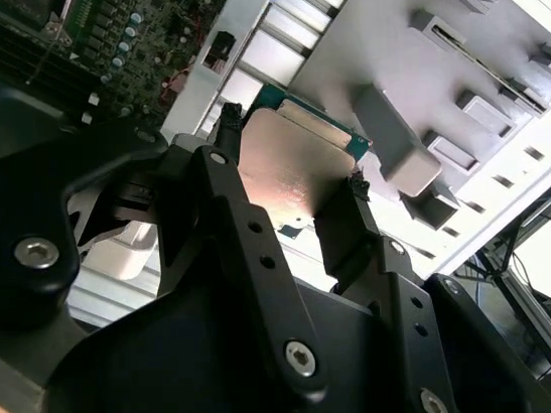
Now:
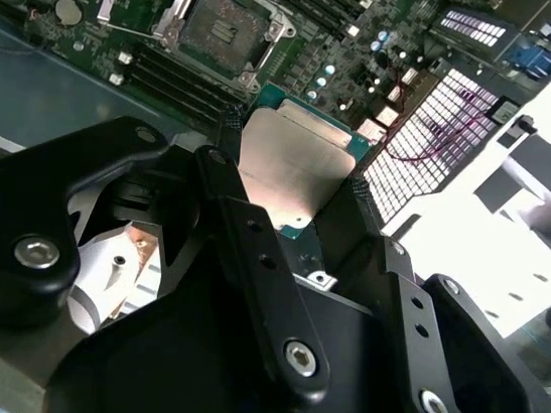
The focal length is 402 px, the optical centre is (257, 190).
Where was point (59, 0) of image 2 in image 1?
out of view
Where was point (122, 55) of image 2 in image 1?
out of view
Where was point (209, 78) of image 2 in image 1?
[16, 29]
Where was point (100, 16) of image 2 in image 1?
out of view
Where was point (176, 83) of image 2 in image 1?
out of view
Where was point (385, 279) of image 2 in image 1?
on the gripper
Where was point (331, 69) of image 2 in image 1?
[138, 17]
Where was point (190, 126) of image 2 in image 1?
[10, 84]
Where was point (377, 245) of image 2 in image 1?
on the gripper
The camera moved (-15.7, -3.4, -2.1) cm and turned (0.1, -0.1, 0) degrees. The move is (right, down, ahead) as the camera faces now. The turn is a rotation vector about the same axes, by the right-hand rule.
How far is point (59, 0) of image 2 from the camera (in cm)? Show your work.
Same point in image 1: out of view, so can't triangulate
Estimated depth ≈ 31.1 cm
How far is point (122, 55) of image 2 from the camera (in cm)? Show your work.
Same point in image 1: out of view, so can't triangulate
Estimated depth ≈ 32.0 cm
